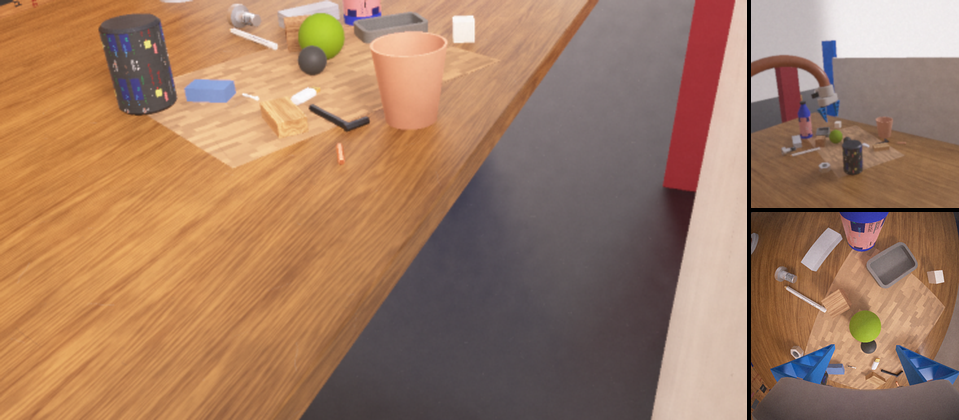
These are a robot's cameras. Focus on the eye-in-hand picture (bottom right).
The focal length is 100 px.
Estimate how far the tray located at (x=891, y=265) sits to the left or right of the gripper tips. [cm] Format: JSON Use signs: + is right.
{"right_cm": 5.9}
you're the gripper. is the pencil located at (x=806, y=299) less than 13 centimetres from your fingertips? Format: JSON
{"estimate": false}
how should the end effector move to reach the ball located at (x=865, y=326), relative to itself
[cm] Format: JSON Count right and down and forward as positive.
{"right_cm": -0.1, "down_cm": -0.9, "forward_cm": 5.9}
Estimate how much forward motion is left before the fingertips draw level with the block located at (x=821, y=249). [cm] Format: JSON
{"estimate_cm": 7.5}
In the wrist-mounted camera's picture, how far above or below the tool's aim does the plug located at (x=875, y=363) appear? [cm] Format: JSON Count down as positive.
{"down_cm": 13.3}
